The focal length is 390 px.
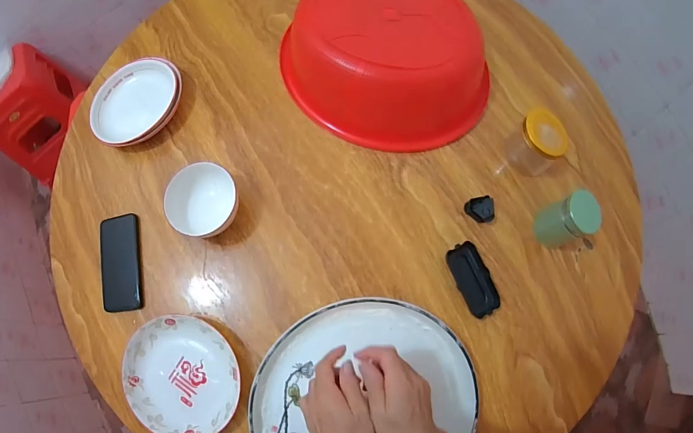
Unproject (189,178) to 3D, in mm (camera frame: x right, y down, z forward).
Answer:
(-233, -62, 554)

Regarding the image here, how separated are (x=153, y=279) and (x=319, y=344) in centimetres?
29.5

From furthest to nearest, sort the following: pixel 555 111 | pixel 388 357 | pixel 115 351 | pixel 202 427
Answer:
pixel 555 111 → pixel 115 351 → pixel 202 427 → pixel 388 357

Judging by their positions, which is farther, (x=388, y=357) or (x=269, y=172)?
(x=269, y=172)

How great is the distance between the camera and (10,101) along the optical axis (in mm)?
963

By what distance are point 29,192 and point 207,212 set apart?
1596 millimetres

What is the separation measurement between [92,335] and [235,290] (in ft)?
0.94

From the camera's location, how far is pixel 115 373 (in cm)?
54.0

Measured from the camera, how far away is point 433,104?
0.58m

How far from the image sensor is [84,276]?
1.913ft

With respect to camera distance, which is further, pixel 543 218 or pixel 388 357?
pixel 543 218

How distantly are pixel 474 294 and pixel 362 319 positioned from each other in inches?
7.10

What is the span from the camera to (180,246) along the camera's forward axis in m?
0.60

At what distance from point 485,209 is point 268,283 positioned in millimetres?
368

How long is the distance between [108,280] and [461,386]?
60.4 cm

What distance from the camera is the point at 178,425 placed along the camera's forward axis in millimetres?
504

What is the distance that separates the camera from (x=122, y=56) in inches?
28.88

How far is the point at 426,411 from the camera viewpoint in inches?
15.17

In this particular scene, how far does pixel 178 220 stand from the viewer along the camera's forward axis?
0.55m

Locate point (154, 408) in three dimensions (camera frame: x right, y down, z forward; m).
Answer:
(-0.302, 0.307, 0.515)

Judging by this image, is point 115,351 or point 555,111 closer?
point 115,351

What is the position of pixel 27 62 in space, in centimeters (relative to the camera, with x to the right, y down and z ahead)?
(-110.3, -63.2, 99.2)

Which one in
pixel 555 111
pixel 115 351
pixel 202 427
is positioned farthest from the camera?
pixel 555 111
